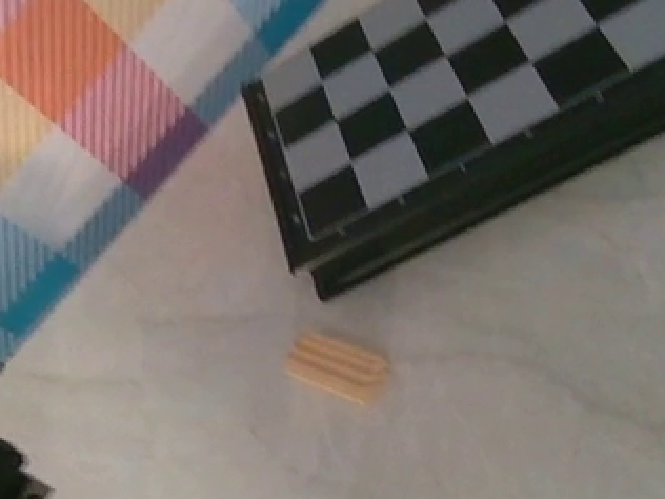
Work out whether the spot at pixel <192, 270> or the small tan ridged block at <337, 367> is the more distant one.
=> The spot at pixel <192, 270>
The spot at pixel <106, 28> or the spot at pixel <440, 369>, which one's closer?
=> The spot at pixel <440, 369>
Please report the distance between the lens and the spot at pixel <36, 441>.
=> Around 60.0 centimeters
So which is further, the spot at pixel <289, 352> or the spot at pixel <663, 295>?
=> The spot at pixel <289, 352>
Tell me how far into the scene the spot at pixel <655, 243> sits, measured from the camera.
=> Around 46.6 centimeters
